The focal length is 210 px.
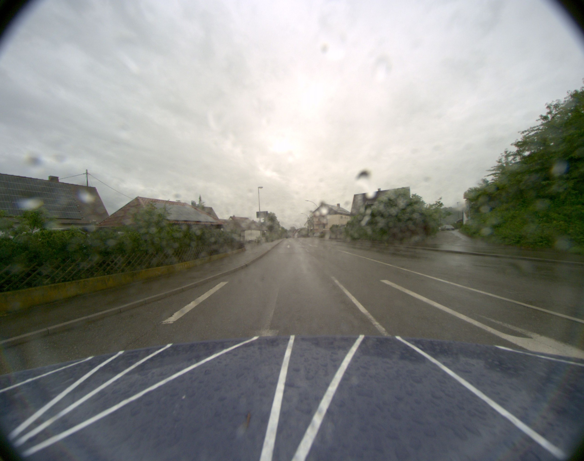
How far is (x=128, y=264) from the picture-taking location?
6.58m

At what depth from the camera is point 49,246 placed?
5.14 metres

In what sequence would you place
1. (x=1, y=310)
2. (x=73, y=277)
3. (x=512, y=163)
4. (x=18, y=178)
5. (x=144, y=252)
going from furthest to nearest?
(x=18, y=178)
(x=512, y=163)
(x=144, y=252)
(x=73, y=277)
(x=1, y=310)

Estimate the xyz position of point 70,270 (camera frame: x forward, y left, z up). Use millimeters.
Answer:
(5334, 5789, -986)

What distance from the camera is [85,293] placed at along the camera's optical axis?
18.1ft

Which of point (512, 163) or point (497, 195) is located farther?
point (497, 195)

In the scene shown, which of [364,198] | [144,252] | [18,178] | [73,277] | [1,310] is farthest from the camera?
[364,198]

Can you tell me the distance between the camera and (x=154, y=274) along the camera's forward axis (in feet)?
23.9

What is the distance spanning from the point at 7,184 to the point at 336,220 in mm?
63652

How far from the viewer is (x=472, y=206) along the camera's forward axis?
24.9 m

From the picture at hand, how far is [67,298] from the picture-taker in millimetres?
5202

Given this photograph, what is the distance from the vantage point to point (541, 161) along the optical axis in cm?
1238

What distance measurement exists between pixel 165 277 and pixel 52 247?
9.95 ft

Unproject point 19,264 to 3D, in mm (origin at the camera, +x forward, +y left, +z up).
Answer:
(4565, 6086, -697)

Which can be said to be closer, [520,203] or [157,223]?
[157,223]

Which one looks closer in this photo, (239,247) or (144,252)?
(144,252)

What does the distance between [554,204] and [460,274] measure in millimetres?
11651

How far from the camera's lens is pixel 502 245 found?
13.1 meters

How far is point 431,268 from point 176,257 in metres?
10.3

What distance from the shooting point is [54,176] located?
22.7 metres

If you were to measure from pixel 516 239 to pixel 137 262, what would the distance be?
19.1 meters

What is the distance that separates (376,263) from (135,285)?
9832 millimetres

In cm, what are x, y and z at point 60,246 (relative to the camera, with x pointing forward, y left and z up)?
(544, 618, -35)
